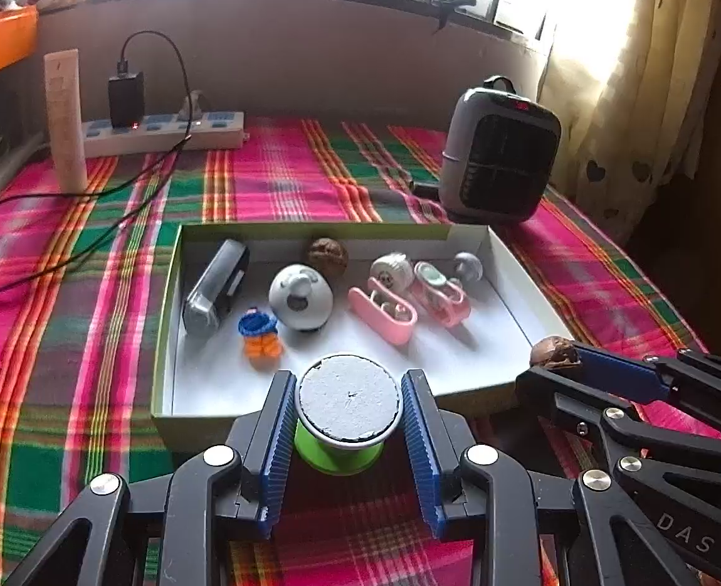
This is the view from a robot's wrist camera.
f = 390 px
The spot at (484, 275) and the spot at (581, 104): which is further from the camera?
The spot at (581, 104)

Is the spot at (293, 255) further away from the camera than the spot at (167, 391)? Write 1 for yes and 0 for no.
1

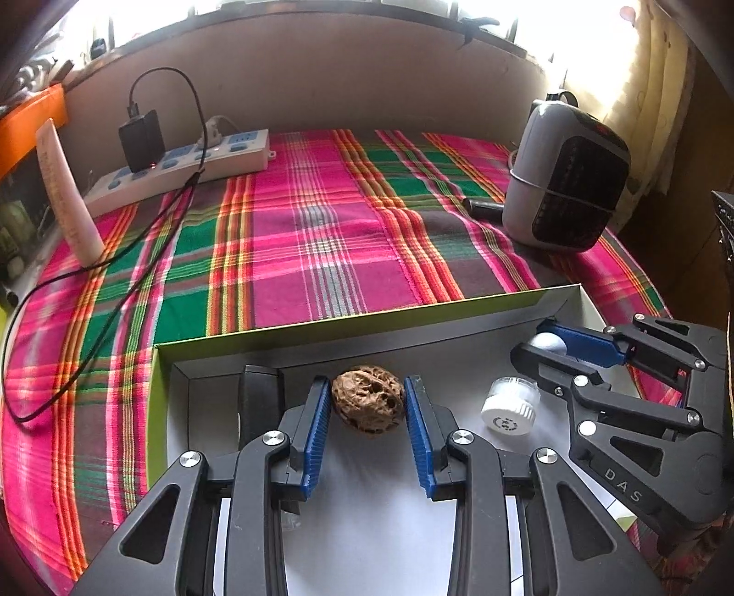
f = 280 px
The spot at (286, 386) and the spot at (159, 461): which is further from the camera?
The spot at (286, 386)

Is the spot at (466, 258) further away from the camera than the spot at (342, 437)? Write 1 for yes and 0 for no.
1

